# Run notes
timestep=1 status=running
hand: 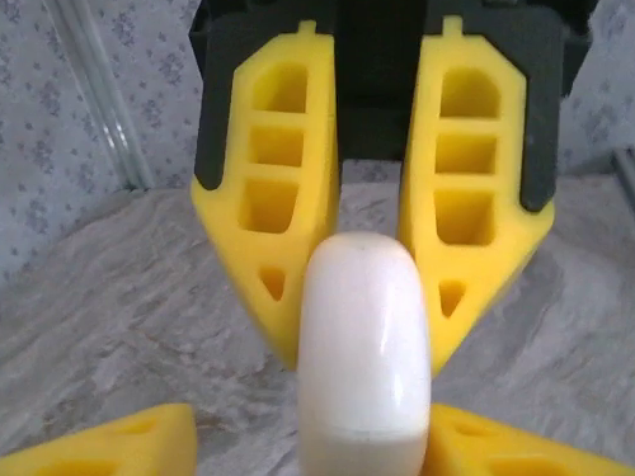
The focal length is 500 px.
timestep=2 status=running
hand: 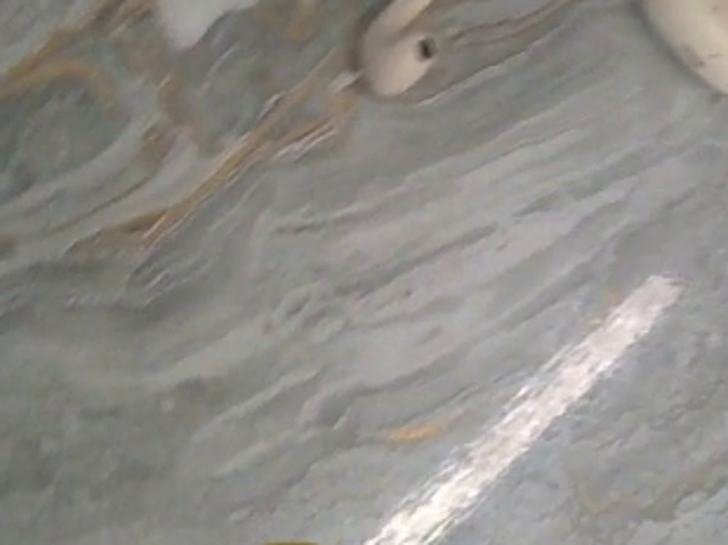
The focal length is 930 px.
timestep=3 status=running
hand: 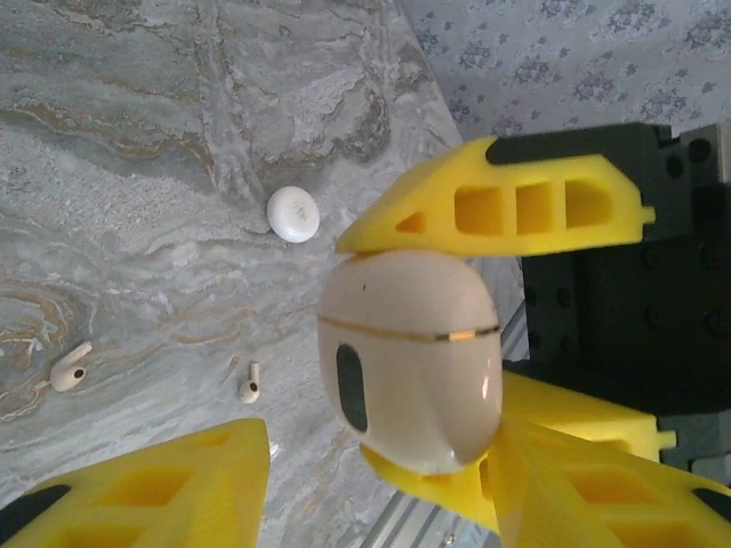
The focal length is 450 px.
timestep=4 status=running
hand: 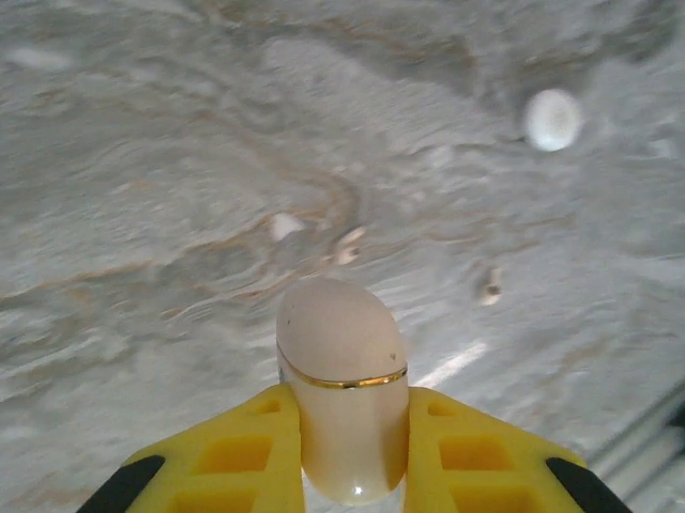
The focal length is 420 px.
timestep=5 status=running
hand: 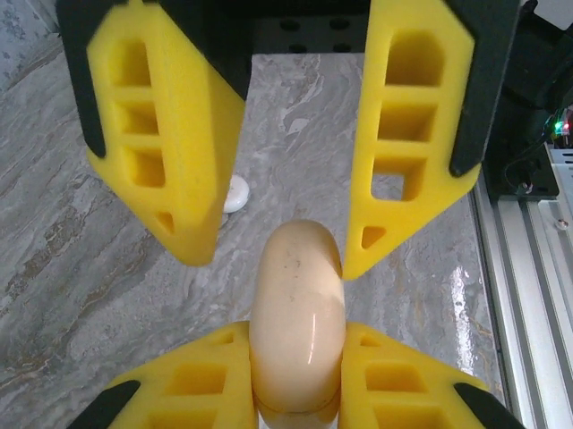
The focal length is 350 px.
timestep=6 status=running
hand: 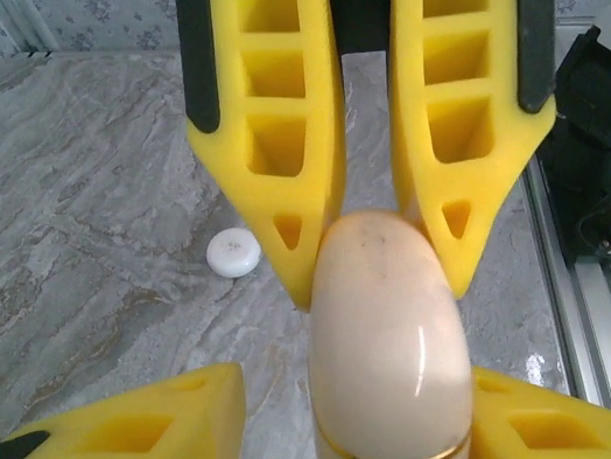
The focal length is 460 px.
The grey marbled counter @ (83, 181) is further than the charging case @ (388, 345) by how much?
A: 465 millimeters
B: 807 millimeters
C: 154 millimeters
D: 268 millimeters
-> A
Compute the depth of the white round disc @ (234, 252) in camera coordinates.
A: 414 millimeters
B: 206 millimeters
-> A
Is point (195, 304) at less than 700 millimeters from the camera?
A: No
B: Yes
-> B
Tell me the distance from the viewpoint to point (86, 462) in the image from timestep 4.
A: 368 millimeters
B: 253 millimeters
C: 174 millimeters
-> B
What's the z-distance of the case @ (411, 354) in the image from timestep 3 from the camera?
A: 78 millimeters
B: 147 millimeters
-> A
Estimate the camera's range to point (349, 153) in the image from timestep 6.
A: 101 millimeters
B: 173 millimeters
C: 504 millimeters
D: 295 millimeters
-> C
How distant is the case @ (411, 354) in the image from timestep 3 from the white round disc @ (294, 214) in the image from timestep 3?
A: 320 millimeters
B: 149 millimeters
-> A
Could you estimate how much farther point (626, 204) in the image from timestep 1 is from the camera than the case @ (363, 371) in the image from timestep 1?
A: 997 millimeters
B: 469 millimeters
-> B
